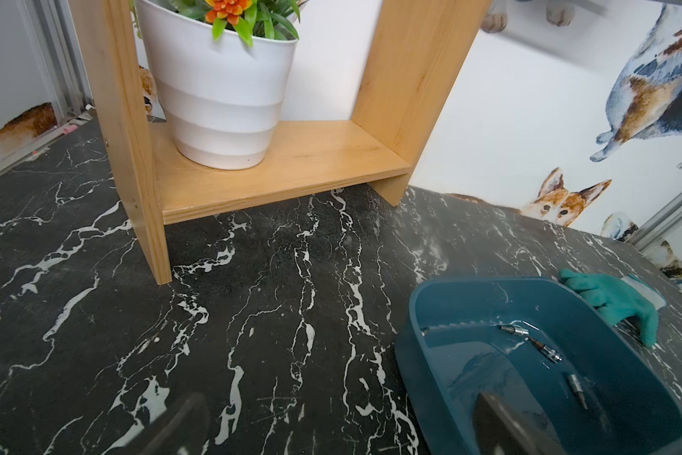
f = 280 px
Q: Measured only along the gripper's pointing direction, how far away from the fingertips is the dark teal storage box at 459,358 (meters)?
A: 0.154 m
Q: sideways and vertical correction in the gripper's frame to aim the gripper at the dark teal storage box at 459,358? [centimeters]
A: 12.3 cm right and 14.3 cm down
